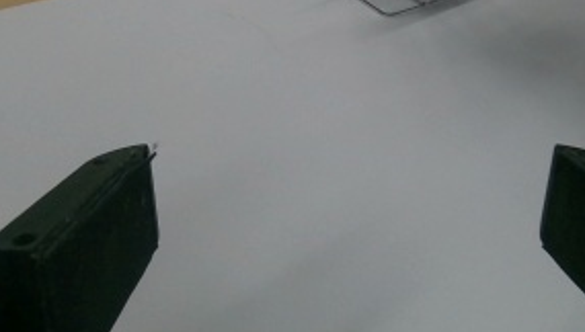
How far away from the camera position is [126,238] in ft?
0.274

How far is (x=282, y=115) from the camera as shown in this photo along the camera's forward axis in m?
0.274

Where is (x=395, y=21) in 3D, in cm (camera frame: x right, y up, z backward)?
(8.5, 11.9, -35.9)

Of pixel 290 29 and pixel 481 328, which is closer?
pixel 481 328

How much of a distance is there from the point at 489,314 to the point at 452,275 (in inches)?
0.85

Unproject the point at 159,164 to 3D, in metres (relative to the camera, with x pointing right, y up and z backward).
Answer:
(-0.072, 0.001, -0.243)

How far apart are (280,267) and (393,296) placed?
51mm

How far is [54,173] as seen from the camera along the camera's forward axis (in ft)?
0.773

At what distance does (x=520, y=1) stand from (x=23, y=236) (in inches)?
17.48

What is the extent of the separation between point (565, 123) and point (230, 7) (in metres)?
0.262

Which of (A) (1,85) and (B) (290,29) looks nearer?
(A) (1,85)

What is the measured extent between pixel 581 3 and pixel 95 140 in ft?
1.417

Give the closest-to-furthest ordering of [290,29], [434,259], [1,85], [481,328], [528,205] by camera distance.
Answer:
[481,328]
[434,259]
[528,205]
[1,85]
[290,29]

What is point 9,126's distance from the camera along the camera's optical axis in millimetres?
257

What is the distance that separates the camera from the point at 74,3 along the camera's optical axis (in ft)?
1.155

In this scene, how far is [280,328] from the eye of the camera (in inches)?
7.33

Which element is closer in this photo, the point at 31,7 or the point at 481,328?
the point at 481,328

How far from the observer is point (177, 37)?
0.326 meters

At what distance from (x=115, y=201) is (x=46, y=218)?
0.042 feet

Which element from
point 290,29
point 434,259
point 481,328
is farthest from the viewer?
point 290,29

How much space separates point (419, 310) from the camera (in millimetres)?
194

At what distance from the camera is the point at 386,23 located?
1.163 ft

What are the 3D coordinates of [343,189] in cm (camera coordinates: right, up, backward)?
(2.7, -1.2, -23.7)
